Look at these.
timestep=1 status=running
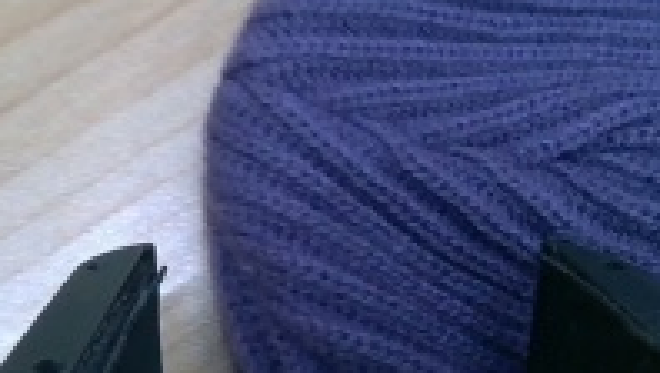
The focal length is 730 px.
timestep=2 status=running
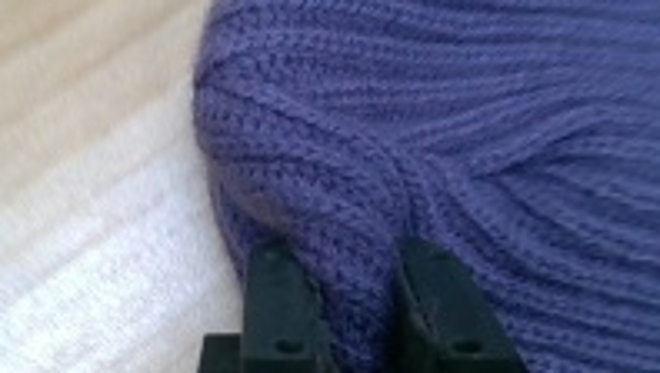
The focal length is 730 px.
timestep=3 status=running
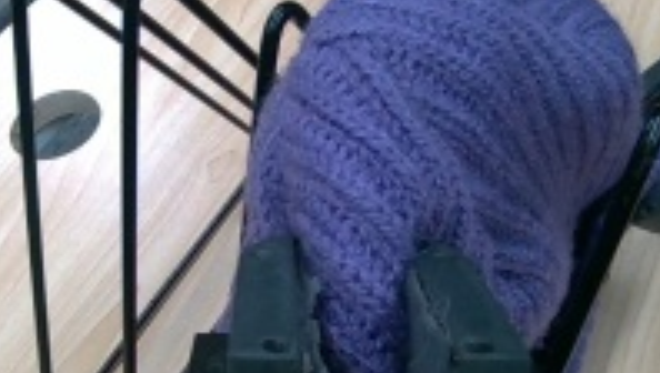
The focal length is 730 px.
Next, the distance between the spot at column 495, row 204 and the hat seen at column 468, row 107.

1.6 cm.

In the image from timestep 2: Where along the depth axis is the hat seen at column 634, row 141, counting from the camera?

13.0 cm.

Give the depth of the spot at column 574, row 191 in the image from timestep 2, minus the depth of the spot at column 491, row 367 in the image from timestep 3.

5.0 cm.

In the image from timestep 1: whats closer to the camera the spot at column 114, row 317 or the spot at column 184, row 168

The spot at column 114, row 317.

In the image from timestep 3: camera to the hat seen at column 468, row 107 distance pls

11.1 cm.

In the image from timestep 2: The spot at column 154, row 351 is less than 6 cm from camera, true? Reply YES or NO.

NO.

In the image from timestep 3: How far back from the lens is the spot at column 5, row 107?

38.4 cm.

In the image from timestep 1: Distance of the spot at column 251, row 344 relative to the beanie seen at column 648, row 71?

7.9 cm.

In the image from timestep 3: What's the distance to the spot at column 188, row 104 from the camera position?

37.2 cm.

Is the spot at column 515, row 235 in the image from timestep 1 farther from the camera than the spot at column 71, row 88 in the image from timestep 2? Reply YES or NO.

NO.

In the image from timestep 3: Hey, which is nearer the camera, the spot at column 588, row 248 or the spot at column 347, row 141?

The spot at column 347, row 141.

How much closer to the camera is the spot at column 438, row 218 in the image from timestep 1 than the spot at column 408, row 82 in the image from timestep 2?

2.1 cm.

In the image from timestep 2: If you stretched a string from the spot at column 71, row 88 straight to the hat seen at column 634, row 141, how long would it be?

10.0 cm.

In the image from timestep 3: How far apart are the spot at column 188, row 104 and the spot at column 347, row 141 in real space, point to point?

28.1 cm.

